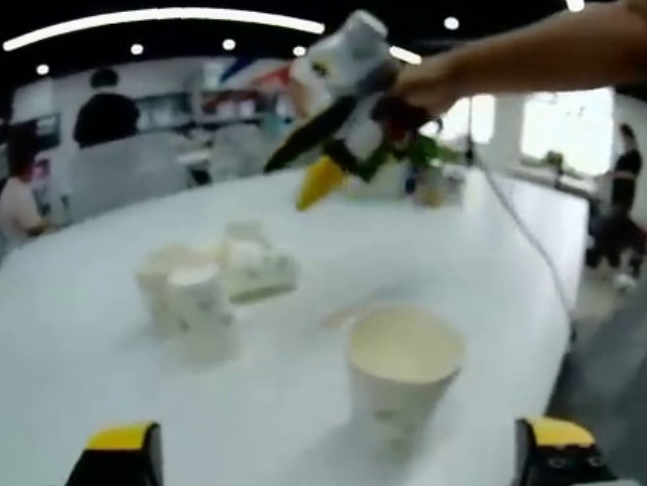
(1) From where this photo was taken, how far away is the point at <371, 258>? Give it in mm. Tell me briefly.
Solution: Its depth is about 498 millimetres.
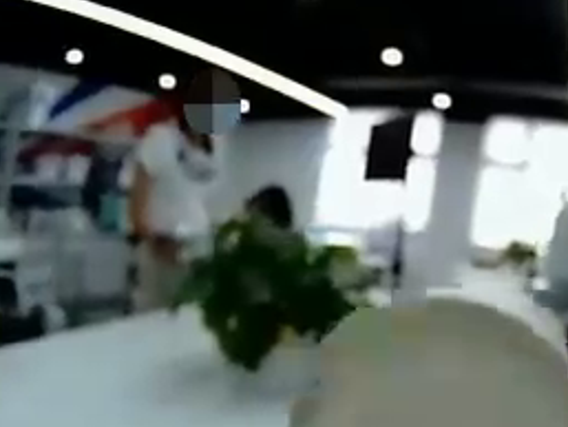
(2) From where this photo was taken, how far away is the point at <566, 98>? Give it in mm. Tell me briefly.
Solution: Its depth is about 4180 millimetres.
